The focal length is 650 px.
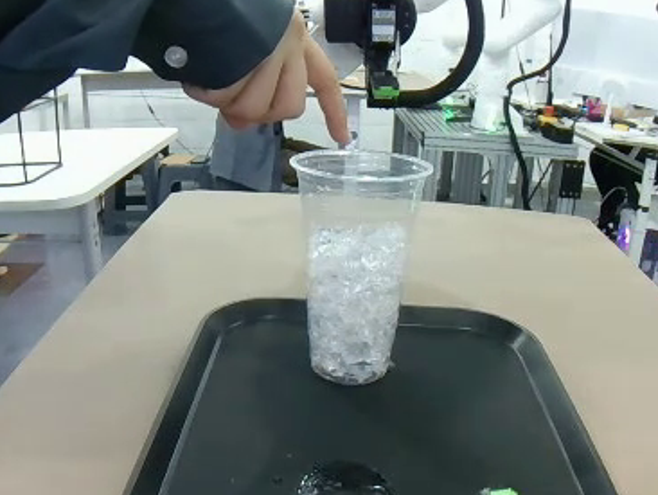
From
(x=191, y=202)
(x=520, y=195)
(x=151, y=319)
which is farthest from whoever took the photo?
(x=520, y=195)

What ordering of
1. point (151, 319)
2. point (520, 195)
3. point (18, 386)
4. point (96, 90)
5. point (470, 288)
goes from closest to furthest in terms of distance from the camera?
point (18, 386) < point (151, 319) < point (470, 288) < point (520, 195) < point (96, 90)

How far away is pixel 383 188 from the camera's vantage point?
384 mm

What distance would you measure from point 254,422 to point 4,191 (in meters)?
0.67

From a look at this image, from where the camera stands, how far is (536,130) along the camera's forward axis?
2448 mm

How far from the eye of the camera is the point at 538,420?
16.13 inches

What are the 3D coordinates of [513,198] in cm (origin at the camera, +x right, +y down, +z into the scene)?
(74.5, -20.6, 257.2)

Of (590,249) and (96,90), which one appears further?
(96,90)

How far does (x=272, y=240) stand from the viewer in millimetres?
713

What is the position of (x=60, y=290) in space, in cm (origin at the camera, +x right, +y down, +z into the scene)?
(-119.5, 17.4, 273.4)

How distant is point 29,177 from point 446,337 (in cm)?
72.4

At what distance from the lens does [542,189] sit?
99.64 inches

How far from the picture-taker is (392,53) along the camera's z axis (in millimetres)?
591

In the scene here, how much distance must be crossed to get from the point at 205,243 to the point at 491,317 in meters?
0.32

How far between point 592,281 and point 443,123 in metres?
1.86

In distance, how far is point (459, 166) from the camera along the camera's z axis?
2.69 m

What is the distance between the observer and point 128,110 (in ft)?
11.59

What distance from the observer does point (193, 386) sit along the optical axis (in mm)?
424

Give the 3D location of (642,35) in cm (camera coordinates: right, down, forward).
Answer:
(115.4, -80.4, 213.7)

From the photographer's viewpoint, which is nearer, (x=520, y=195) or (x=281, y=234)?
(x=281, y=234)

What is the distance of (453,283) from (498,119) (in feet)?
6.26

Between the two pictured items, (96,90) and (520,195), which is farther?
(96,90)

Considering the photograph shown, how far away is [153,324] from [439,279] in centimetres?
27.9
